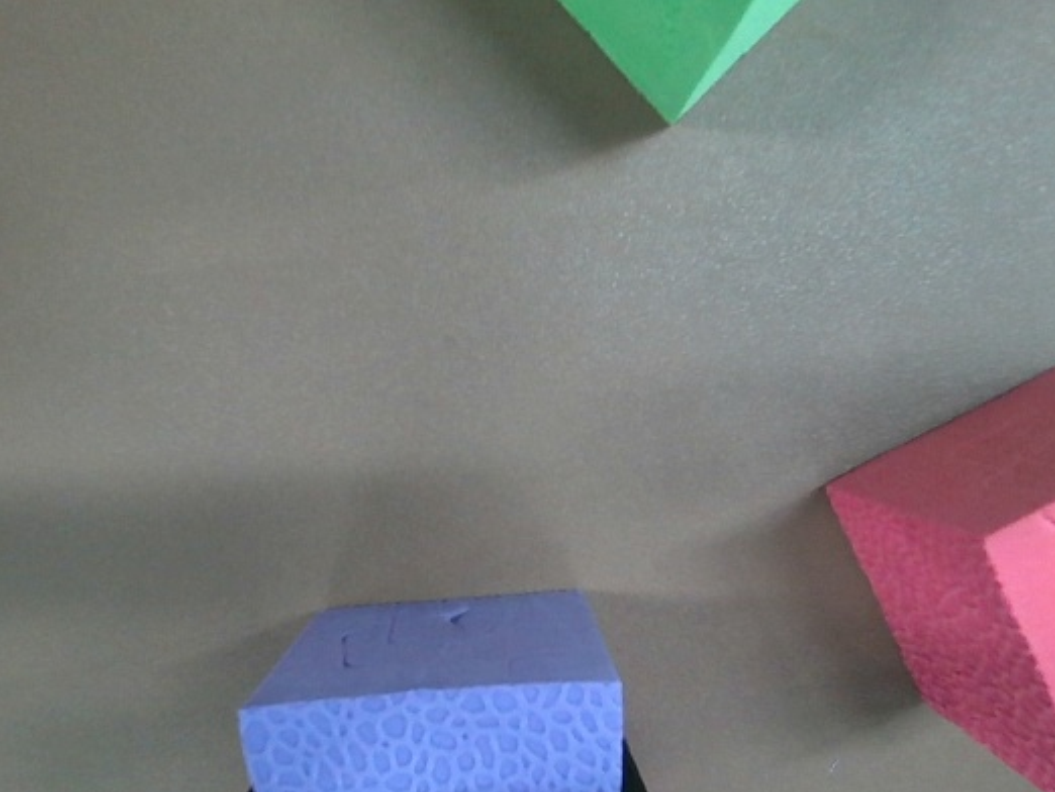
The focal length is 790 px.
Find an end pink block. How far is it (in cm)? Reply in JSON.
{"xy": [997, 532], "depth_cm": 12.0}
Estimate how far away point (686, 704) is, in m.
0.185
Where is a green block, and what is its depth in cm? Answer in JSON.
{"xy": [674, 47], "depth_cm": 13.9}
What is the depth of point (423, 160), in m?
0.167
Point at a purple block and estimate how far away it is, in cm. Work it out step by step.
Position in the image: (431, 744)
Endpoints: (252, 781), (619, 778)
Apparent size = √((619 − 252)² + (781 − 778)²) = 367 px
Physical size ≈ 5.8 cm
Depth = focal length × physical size / apparent size = 790 × 5.8 / 367 = 12.5 cm
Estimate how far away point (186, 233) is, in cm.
17.0
